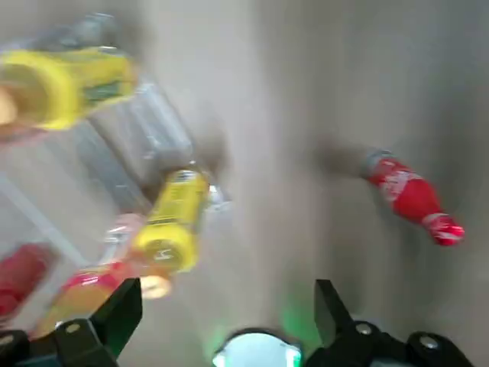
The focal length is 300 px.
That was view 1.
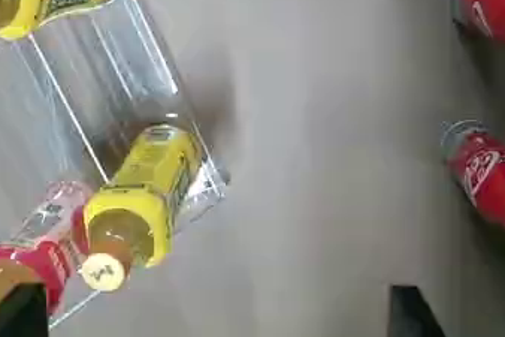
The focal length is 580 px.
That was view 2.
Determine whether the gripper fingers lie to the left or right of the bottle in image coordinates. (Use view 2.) Right.
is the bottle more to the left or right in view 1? Right.
